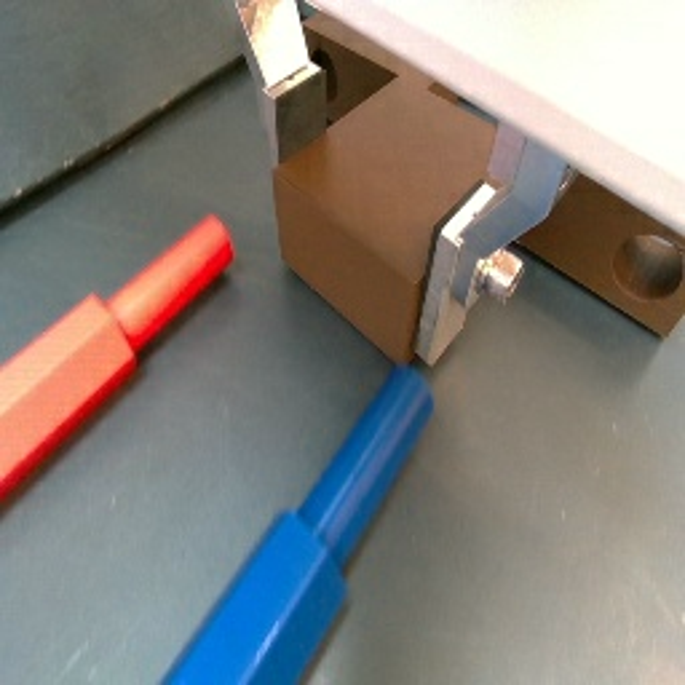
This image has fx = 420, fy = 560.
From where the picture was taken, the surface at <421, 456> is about 124 millimetres away.
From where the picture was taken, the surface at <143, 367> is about 141 millimetres away.
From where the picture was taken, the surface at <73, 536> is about 113 millimetres away.
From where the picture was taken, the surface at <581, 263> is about 165 millimetres away.
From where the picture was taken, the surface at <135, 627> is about 102 millimetres away.
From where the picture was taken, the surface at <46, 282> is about 163 millimetres away.
